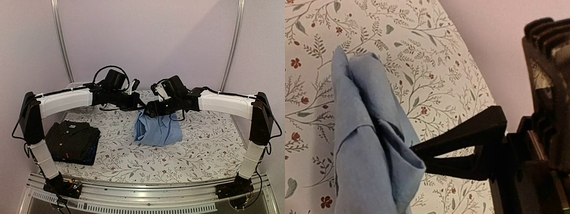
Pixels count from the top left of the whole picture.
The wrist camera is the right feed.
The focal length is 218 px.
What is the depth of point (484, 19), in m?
0.572
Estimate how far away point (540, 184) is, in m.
0.093
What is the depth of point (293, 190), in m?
0.241
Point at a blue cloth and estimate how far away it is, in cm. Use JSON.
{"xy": [366, 189], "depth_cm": 10.4}
